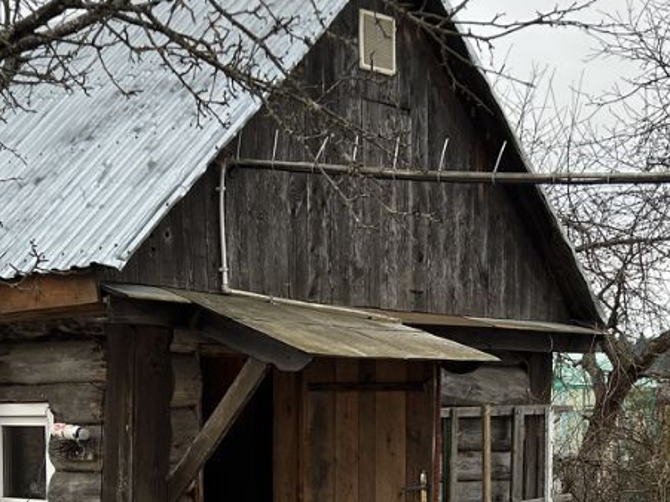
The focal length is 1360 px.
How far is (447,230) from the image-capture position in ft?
32.4

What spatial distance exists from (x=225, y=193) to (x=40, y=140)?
1941mm

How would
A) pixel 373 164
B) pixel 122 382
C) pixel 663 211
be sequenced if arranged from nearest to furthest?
pixel 122 382, pixel 373 164, pixel 663 211

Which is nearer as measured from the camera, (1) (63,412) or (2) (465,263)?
(1) (63,412)

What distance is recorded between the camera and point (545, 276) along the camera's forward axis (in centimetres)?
1088

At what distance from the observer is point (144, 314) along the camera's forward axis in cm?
739

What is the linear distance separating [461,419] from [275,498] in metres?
1.45

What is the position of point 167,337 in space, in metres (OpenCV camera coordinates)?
(-0.95, 0.49, 7.67)

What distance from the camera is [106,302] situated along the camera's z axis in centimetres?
713

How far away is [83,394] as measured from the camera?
24.9 feet

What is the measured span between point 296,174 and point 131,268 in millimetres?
1673

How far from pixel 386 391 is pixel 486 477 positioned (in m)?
1.38

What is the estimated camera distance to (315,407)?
9.17 metres

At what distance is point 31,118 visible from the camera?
996cm

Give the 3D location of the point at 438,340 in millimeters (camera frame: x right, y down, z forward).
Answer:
(606, 529, 8003)

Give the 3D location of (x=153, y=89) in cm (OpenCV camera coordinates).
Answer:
(-120, -106, 904)

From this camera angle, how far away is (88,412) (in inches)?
298

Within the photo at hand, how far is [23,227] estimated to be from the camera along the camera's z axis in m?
8.14

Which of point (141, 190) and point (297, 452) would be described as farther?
point (297, 452)

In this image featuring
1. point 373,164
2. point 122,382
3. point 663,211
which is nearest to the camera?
point 122,382

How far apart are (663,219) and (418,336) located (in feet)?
22.7

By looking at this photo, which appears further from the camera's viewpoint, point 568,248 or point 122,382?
point 568,248

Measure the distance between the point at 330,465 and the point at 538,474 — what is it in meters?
2.10
